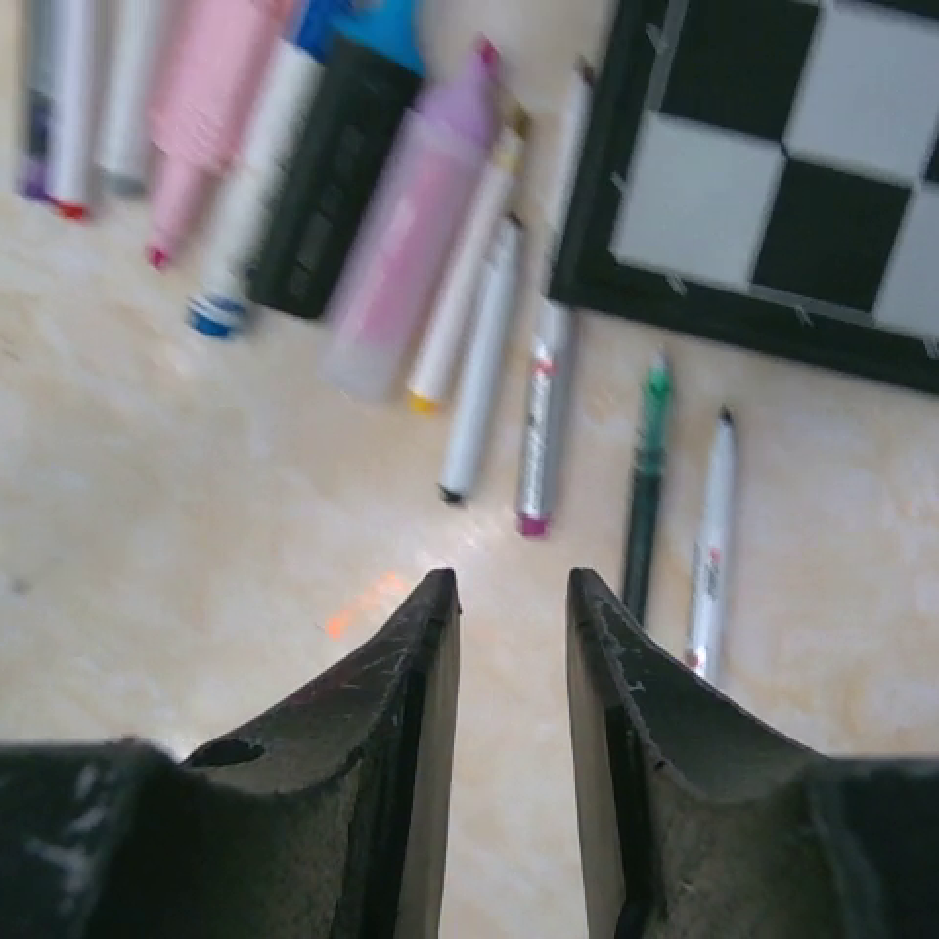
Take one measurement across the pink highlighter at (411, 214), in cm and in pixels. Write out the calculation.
Physical size ≈ 2.4 cm
Opposite edges: (374, 199), (456, 232)
Size in pixels = sqrt((456 - 374)^2 + (232 - 199)^2) = 88 px
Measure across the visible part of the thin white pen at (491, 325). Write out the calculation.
Physical size ≈ 8.5 cm
Opposite edges: (455, 504), (513, 218)
Size in pixels = sqrt((513 - 455)^2 + (504 - 218)^2) = 292 px
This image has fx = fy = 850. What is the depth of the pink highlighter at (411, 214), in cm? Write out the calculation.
Depth = focal length * physical size / size in pixels = 850 * 2.4 / 88 = 23.2 cm
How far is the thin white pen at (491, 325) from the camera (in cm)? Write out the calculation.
Depth = focal length * physical size / size in pixels = 850 * 8.5 / 292 = 24.7 cm
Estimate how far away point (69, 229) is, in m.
0.247
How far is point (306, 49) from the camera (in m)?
0.220
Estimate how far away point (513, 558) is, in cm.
26.7
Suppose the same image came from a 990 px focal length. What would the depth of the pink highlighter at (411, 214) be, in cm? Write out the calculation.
Depth = focal length * physical size / size in pixels = 990 * 2.4 / 88 = 27.0 cm
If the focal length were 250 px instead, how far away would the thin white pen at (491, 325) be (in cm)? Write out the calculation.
Depth = focal length * physical size / size in pixels = 250 * 8.5 / 292 = 7.3 cm
